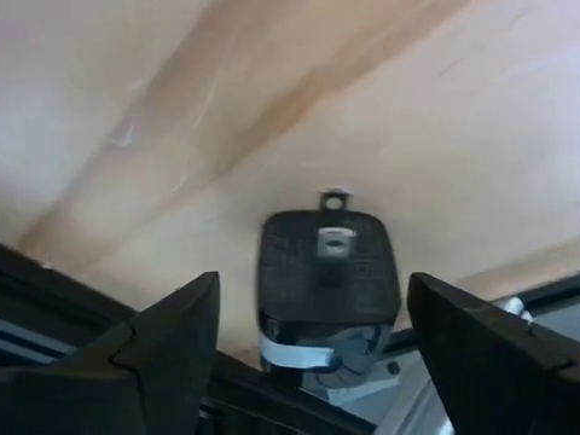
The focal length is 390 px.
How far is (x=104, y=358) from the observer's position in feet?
0.194

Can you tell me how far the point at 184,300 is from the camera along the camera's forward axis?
84mm

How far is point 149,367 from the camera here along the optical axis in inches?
2.39

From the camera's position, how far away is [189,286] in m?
0.094

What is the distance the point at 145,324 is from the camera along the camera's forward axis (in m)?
0.072

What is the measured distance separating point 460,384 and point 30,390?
7.8cm

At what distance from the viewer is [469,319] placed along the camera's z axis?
78 millimetres

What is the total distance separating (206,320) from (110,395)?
0.040 metres

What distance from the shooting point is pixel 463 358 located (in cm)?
8.1

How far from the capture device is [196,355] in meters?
0.084

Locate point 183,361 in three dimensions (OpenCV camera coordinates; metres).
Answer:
(-0.021, 0.028, 0.075)

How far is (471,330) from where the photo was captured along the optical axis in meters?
0.078

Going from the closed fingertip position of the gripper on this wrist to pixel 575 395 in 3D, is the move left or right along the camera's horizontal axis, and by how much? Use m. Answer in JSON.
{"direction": "right", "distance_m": 0.033}

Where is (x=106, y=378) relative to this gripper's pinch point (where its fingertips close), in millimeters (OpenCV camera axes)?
(-31, 0, -60)

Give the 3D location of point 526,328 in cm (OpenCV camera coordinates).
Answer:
(4.4, 2.1, 7.3)

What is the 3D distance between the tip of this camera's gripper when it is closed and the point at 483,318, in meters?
0.045

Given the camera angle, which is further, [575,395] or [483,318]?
[483,318]

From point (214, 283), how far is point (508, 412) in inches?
2.61

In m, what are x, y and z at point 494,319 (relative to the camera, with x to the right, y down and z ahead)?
(0.040, 0.020, 0.076)

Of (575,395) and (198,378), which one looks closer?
(575,395)

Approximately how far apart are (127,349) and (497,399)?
65mm

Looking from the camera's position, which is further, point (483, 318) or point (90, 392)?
point (483, 318)
